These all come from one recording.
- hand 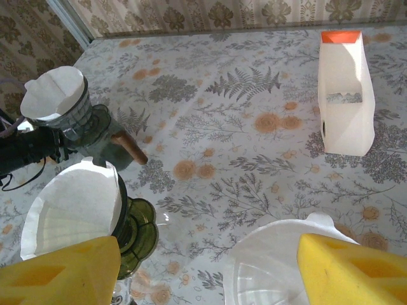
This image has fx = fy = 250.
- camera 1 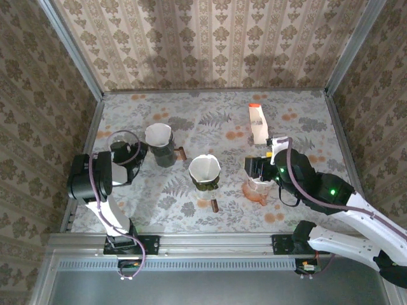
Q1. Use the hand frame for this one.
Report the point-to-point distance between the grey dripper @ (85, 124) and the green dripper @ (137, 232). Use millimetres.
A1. ~213 millimetres

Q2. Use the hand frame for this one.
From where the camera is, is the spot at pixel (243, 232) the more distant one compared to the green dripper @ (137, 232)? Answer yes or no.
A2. yes

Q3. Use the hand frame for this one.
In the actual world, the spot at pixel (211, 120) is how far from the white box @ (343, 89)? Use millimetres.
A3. ~243 millimetres

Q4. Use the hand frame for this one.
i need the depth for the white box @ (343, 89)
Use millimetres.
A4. ~430 millimetres

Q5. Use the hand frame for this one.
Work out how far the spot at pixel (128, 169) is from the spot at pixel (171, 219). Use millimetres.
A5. ~146 millimetres

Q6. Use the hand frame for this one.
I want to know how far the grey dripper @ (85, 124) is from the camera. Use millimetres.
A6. ~399 millimetres

